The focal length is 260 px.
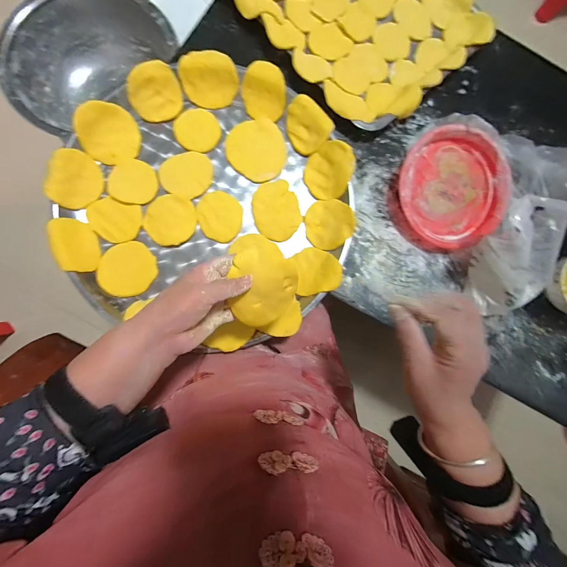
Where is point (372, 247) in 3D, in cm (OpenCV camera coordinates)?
(15.2, -6.1, 45.0)

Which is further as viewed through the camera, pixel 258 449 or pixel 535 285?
pixel 535 285

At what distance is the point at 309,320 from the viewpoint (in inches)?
17.86

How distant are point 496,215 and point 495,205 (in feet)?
0.062

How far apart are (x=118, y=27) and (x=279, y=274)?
2.594ft

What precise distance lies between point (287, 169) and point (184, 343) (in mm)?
343

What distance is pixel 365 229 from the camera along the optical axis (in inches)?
17.70

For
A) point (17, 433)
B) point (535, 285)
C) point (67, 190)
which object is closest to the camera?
point (17, 433)

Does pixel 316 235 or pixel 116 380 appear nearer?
pixel 116 380

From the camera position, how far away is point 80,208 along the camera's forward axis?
1.309ft

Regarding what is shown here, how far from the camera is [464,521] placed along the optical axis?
0.249 meters

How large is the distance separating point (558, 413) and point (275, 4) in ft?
2.845

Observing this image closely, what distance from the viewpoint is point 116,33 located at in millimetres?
629

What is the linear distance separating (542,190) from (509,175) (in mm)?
54

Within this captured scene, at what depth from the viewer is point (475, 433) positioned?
0.240 meters

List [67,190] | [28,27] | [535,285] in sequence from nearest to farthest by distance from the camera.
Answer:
[67,190] < [535,285] < [28,27]

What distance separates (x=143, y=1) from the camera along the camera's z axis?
1.784 ft

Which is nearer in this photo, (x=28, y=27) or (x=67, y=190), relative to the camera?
(x=67, y=190)

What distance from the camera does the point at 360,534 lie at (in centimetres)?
18.1

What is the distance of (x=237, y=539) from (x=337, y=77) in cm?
61.1

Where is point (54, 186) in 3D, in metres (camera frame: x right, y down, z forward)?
(-0.326, -0.138, 0.374)

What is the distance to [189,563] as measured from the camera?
0.495 feet

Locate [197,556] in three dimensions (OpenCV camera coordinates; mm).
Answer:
(-50, 160, 154)
